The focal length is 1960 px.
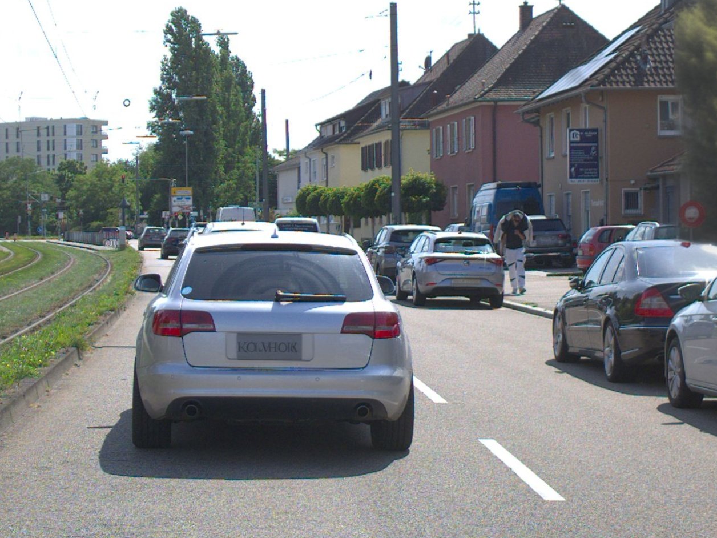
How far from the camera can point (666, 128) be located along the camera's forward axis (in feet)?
204

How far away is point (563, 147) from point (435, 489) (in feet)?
199

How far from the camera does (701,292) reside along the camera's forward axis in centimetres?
1608

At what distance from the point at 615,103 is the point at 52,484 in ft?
172

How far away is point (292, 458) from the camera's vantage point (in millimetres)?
12352

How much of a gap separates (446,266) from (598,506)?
26790mm

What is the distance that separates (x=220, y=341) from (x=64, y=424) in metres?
3.24

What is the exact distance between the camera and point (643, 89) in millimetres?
62053

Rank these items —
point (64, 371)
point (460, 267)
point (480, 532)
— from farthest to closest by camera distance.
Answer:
point (460, 267) → point (64, 371) → point (480, 532)

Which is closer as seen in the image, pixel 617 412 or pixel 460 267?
pixel 617 412

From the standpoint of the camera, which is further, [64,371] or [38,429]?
[64,371]

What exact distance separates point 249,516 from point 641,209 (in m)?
53.1

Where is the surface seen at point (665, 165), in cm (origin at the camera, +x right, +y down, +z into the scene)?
(969, -325, 6215)

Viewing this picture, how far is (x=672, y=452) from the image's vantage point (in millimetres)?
13520

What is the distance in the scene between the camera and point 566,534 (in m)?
9.90

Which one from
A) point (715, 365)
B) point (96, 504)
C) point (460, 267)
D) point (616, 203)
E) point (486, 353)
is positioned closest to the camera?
point (96, 504)

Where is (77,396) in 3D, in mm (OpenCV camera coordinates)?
(-2410, 1086, 16707)

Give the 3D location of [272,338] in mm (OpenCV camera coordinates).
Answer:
(-520, 418, 11757)

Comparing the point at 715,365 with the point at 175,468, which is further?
the point at 715,365

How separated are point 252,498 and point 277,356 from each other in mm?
1303

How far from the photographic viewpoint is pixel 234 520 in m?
10.1

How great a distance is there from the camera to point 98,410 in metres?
15.6

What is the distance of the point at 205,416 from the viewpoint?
1175 centimetres
